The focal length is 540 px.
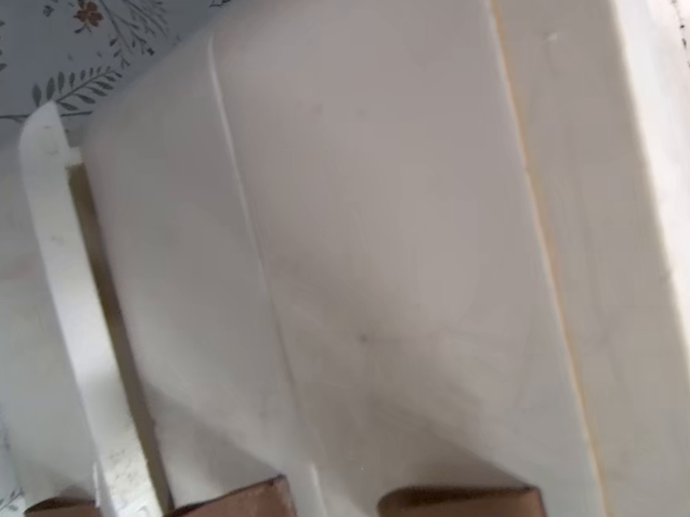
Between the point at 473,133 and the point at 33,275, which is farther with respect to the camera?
the point at 33,275

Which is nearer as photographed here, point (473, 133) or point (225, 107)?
point (473, 133)

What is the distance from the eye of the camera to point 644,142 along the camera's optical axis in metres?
0.08

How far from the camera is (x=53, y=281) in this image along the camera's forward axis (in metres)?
0.18

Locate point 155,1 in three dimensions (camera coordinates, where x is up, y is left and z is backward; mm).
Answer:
(136, 105, -324)

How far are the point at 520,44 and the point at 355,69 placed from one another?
0.121 ft

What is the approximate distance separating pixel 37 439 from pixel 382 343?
0.16 m

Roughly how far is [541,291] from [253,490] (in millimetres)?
100

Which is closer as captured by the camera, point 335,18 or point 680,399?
point 680,399

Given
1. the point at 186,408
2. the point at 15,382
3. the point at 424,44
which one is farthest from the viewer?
the point at 15,382

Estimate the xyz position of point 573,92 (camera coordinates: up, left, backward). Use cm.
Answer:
(2.6, -3.9, -8.9)

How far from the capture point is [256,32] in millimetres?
135

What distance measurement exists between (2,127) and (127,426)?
14.5 cm

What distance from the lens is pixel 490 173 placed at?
101 mm

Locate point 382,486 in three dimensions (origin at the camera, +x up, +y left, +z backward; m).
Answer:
(-0.052, -0.010, -0.132)

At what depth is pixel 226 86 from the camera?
0.474ft

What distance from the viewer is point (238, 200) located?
0.488ft

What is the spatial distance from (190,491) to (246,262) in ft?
0.28

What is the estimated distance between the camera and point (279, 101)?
133mm

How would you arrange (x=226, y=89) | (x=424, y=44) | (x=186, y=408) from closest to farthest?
(x=424, y=44), (x=226, y=89), (x=186, y=408)

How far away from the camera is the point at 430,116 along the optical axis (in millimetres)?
108

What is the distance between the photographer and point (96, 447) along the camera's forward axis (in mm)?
184

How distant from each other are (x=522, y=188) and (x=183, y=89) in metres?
0.10
